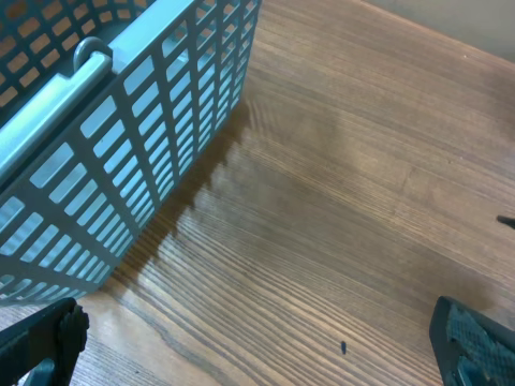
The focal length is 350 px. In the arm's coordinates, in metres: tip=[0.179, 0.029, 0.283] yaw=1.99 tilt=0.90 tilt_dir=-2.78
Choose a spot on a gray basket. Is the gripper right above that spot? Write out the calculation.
Gray basket: pixel (29, 224)
Where the gripper would land: (234, 346)
Gap right in the image ≈ -0.119 m
Gap up in the image ≈ 0.054 m
Image right, in the arm's axes = (cos(yaw), sin(yaw)) = (cos(1.99), sin(1.99)) = (-0.407, 0.913)
Image up, in the arm's axes = (-sin(yaw), cos(yaw)) = (-0.913, -0.407)
Move = gap right * image right + gap up * image up = -0.119 * (-0.407, 0.913) + 0.054 * (-0.913, -0.407) = (-0.001, -0.131) m
Target = tip + move = (0.179, 0.029) + (-0.001, -0.131) = (0.178, -0.102) m
Distance to move = sqrt((-0.001)^2 + (-0.131)^2) = 0.131 m
Lined up (within 0.02 m)? 0.131 >= 0.02, so no
